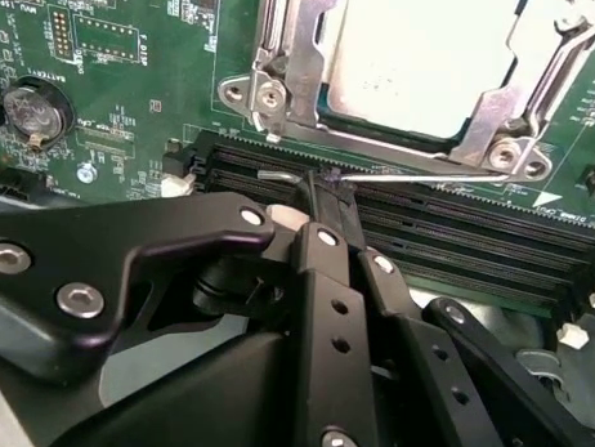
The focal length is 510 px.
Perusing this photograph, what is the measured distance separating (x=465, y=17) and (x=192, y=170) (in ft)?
0.293

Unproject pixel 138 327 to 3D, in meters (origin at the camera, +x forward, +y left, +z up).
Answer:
(0.097, 0.031, -0.020)

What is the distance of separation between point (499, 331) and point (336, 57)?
0.123 metres

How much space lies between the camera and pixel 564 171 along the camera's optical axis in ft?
0.508

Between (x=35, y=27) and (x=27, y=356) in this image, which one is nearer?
(x=27, y=356)

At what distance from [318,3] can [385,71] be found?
0.025 meters

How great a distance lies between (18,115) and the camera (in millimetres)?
169

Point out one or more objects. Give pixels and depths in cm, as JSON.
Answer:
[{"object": "cpu cover", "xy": [302, 16], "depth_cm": 13.1}]

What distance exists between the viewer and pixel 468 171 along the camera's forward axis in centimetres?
15.6

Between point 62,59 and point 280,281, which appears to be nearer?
point 280,281

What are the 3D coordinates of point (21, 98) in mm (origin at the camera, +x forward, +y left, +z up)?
(164, 91, 41)

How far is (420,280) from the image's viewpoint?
19.3 cm

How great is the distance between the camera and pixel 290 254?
4.52 inches

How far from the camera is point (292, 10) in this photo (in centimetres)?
13.1

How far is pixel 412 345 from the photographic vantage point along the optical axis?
95mm

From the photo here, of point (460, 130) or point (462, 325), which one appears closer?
point (462, 325)

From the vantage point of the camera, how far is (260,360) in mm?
81

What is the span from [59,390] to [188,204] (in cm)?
4.7
